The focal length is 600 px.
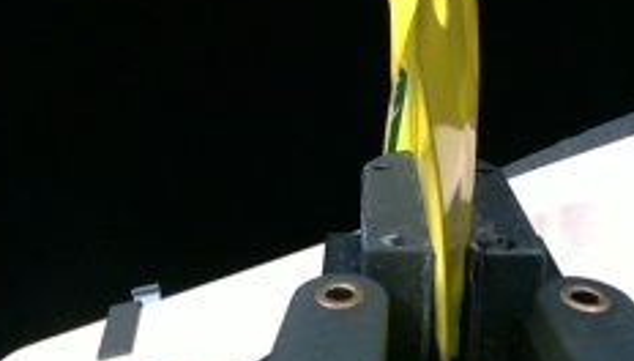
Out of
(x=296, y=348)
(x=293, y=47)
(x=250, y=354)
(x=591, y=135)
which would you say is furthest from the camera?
(x=591, y=135)

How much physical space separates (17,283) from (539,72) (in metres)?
0.899

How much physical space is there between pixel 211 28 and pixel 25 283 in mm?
448

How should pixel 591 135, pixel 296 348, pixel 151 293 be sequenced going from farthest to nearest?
pixel 591 135, pixel 151 293, pixel 296 348

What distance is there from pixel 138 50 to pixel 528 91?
67.6 cm

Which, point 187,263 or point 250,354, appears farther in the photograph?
point 187,263

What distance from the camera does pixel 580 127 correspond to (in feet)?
3.709

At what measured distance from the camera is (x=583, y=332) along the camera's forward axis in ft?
0.200

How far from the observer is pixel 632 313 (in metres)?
0.063

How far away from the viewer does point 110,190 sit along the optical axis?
83.3 cm

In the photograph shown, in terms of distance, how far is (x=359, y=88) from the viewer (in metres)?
0.860

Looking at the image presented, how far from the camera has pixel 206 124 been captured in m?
0.824

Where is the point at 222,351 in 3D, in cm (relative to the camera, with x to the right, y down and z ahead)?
(-5.7, 10.4, 37.5)

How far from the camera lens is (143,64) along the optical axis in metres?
0.761

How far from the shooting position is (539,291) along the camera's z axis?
0.229ft

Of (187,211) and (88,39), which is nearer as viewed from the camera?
(88,39)

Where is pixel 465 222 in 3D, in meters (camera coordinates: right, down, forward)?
(0.020, 0.006, 0.077)

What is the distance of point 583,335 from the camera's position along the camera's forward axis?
0.199 feet

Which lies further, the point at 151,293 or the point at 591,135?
the point at 591,135

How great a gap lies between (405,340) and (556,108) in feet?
3.656

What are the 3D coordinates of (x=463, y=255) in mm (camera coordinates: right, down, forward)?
(19, 10, 76)

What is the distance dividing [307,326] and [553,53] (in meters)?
1.075
